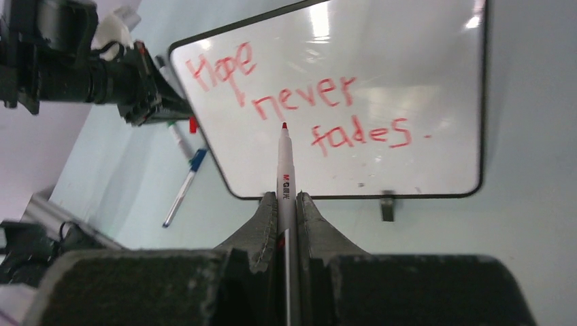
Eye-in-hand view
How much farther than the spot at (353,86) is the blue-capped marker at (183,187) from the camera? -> 20.9 cm
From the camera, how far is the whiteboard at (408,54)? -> 23.6 cm
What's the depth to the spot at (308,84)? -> 27.9 cm
